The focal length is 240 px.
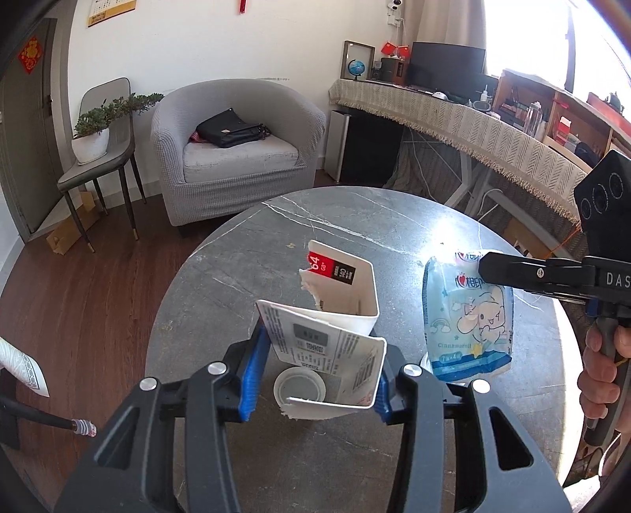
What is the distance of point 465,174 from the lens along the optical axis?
973 millimetres

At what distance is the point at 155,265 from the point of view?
87.6cm

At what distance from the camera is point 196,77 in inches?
37.14

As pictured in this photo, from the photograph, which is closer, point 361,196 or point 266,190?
point 361,196

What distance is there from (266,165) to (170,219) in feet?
1.551

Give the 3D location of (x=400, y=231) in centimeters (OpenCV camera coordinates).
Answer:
(10.7, -3.7, 28.0)

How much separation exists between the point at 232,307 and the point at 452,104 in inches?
40.61

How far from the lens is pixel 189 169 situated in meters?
0.773

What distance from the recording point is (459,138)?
2.387 feet

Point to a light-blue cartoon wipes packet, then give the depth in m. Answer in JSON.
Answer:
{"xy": [469, 316], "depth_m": 0.112}

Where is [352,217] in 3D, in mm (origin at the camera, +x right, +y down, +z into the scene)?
(48, -54, 290)

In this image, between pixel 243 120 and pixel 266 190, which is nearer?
pixel 266 190

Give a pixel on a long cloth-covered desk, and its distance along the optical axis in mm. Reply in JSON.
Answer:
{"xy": [473, 130], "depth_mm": 655}

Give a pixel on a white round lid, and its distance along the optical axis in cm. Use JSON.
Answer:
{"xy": [299, 389], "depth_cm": 13.2}

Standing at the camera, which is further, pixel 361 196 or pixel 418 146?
pixel 418 146

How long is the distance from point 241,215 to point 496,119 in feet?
2.910

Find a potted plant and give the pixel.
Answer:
(94,134)

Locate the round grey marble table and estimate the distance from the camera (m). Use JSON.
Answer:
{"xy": [236, 276], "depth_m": 0.202}

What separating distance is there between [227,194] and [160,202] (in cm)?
67.4

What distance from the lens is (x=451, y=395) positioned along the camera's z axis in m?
0.065

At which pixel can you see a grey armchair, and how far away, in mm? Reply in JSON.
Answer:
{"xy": [236, 158], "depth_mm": 843}

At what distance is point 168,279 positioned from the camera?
32.82 inches

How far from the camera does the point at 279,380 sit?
13.2 centimetres
